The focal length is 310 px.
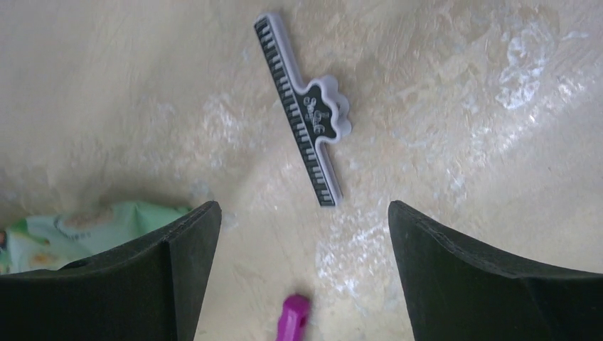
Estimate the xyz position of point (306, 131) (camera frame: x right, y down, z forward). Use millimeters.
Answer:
(-1, -32, 227)

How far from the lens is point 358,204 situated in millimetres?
249

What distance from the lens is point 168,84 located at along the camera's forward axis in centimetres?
26.0

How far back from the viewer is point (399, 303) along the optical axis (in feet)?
0.890

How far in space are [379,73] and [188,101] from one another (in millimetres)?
158

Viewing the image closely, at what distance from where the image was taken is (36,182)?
0.359 meters

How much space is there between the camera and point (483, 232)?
0.227m

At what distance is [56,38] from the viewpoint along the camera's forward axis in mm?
278

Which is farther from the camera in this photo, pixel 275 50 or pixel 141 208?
pixel 141 208

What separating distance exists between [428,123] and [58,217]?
1.038 feet

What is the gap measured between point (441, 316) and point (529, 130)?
16.3cm

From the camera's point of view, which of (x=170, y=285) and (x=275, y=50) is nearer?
(x=170, y=285)

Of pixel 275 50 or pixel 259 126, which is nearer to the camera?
pixel 275 50

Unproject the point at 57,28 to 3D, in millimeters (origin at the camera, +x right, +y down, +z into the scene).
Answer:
(-223, -132, 273)

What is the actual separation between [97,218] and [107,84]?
122 millimetres

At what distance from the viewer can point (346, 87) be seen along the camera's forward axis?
219mm

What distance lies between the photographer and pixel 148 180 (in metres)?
0.306

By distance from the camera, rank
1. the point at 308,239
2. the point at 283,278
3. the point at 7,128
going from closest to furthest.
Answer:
the point at 308,239 → the point at 283,278 → the point at 7,128

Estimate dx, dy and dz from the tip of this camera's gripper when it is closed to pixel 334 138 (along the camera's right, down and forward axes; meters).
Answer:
(0.020, -0.040, 0.063)

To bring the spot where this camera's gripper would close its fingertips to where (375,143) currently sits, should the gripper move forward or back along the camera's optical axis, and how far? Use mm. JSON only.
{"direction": "forward", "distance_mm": 78}

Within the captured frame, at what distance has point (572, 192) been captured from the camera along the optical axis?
0.201 meters

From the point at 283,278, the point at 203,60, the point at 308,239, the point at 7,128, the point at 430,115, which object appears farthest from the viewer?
the point at 7,128

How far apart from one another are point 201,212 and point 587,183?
0.771 ft

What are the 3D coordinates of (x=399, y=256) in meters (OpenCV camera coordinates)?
(0.039, 0.034, 0.130)

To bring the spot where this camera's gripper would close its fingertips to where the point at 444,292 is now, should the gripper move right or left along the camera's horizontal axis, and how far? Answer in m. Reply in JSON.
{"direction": "right", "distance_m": 0.041}

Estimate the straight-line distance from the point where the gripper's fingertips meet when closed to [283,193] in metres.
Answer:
0.117

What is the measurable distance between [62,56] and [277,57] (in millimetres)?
219
